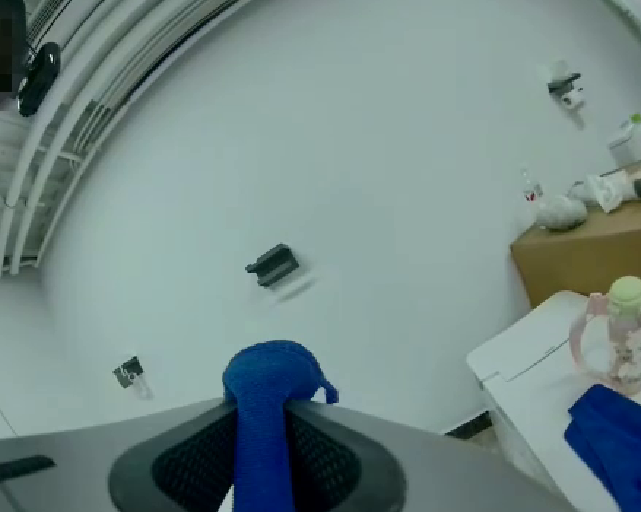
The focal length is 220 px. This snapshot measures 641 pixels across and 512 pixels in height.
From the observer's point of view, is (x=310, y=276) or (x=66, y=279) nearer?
(x=310, y=276)

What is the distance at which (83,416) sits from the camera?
1002mm

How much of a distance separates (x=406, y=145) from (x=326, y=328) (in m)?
0.778

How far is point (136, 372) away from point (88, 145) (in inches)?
65.95

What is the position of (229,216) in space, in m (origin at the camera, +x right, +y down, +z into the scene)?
(-0.386, -0.182, 0.909)

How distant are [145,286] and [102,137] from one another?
114.1cm

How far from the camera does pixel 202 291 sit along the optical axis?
0.904 meters

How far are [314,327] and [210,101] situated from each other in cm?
122.9

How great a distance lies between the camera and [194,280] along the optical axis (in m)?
0.912

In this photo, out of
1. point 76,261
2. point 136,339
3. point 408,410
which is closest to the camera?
point 408,410

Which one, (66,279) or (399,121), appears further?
(66,279)

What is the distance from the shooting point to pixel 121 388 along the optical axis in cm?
94.1

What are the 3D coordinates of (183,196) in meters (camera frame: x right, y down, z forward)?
(-0.655, -0.319, 0.947)

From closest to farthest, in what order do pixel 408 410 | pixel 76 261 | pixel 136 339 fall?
1. pixel 408 410
2. pixel 136 339
3. pixel 76 261

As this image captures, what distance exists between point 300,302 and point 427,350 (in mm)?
528

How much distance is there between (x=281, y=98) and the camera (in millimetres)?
917

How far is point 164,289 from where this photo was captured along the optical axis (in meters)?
0.931

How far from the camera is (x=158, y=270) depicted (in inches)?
37.03

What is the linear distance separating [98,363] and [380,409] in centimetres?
191.5

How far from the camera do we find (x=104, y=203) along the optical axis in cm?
103.2

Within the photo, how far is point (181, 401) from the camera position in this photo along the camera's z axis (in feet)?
2.908

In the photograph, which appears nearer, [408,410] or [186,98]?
[408,410]

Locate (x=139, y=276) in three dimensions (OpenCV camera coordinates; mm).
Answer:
(-992, 84, 957)
